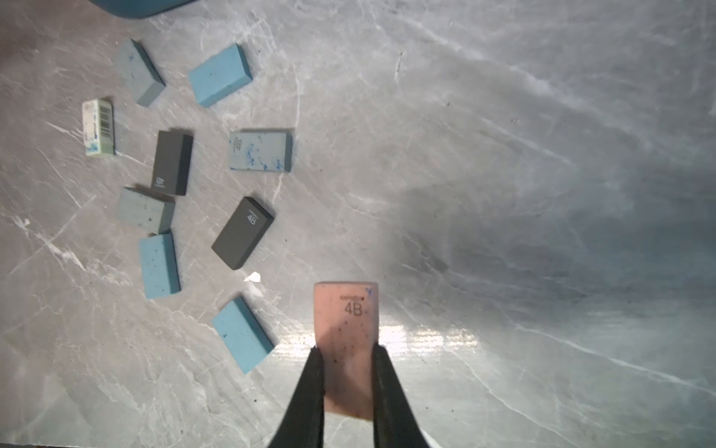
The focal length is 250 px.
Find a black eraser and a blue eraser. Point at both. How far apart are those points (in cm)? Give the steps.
Black eraser: at (250, 221), depth: about 17.7 cm
Blue eraser: at (222, 75), depth: about 18.3 cm
Difference in the image plane: about 10.1 cm
Depth difference = 18.3 - 17.7 = 0.6 cm
Straight-line distance = sqrt(difference in the image plane^2 + depth difference^2) = sqrt(10.1^2 + 0.6^2) = 10.1 cm
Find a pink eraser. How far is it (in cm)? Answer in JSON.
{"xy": [344, 301], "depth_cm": 9.4}
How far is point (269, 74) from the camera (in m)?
0.185
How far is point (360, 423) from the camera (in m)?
0.168
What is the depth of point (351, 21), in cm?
17.1
